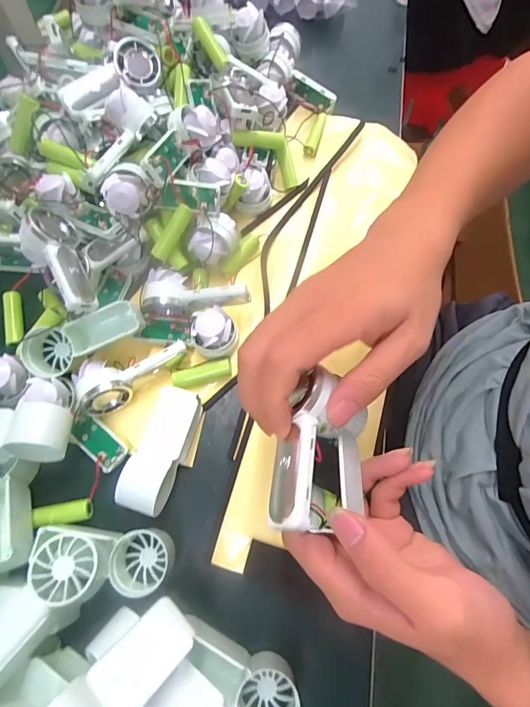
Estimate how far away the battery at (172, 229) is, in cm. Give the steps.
Endpoints: (187, 206), (157, 260)
Actual size ~ 5.2 cm
Apparent size = sqrt((187 - 157)**2 + (260 - 206)**2) = 62 px
Focal length ~ 390 px
Distance = focal length * actual size / apparent size = 390 * 5.2 / 62 = 32.7 cm
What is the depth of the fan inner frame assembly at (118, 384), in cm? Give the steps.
Endpoints: (74, 390), (185, 352)
Actual size ~ 9.6 cm
Apparent size = sqrt((185 - 74)**2 + (390 - 352)**2) = 117 px
Distance = focal length * actual size / apparent size = 390 * 9.6 / 117 = 32.0 cm
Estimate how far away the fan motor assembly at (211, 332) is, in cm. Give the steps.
Endpoints: (214, 306), (214, 359)
Actual size ~ 4.5 cm
Apparent size = 359 - 306 = 53 px
Distance = focal length * actual size / apparent size = 390 * 4.5 / 53 = 33.1 cm
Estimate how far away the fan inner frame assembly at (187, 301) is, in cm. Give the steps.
Endpoints: (142, 292), (250, 298)
Actual size ~ 9.4 cm
Apparent size = sqrt((250 - 142)**2 + (298 - 292)**2) = 108 px
Distance = focal length * actual size / apparent size = 390 * 9.4 / 108 = 33.9 cm
